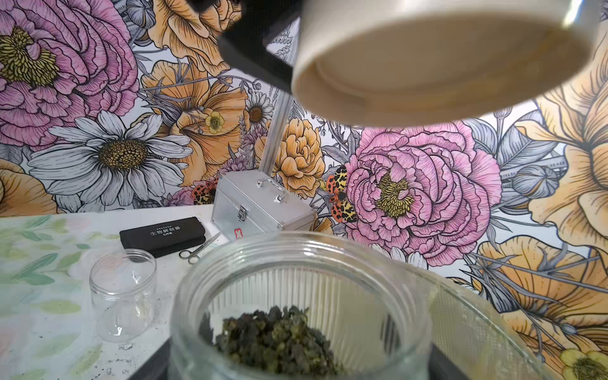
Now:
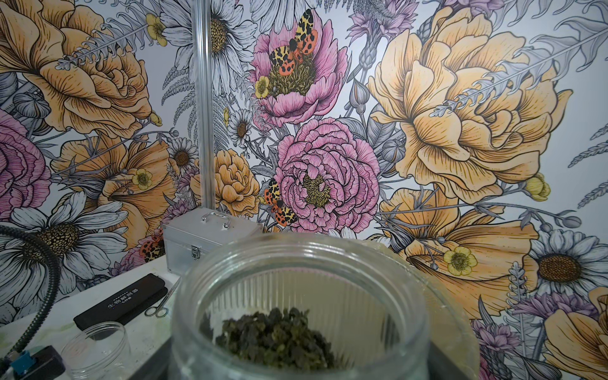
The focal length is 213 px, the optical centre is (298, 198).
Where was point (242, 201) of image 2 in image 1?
[300, 179]
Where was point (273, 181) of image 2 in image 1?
[342, 169]
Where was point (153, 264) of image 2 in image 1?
[200, 209]
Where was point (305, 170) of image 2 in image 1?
[388, 168]
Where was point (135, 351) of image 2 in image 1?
[160, 289]
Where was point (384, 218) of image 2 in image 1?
[480, 263]
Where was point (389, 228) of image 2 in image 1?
[483, 279]
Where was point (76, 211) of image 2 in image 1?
[150, 132]
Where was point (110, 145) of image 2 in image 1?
[196, 77]
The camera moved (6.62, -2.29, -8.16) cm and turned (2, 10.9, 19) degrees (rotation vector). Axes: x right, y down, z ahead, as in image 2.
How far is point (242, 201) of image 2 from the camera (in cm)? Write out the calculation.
Same point in image 1: (300, 179)
Lens distortion: small
Corrected for the turn = (300, 179) rotated by (-2, -10.9, -19) degrees = (255, 193)
Parallax in x = 255 - 242 = 13 px
Pixels from centre = 255 - 298 = -43 px
Depth = (focal length * move right - pixels from centre * move ahead) / parallax = (213 * 6.62 - (-43) * (-8.16)) / 13 = (1410.06 - 350.88) / 13 = 1059.18 / 13 = 81.5 cm
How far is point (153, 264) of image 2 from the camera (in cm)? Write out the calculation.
Same point in image 1: (200, 209)
Lens distortion: small
Corrected for the turn = (200, 209) rotated by (-2, -10.9, -19) degrees = (157, 260)
Parallax in x = 157 - 153 = 4 px, too small to triangulate
Depth: about 68.5 cm
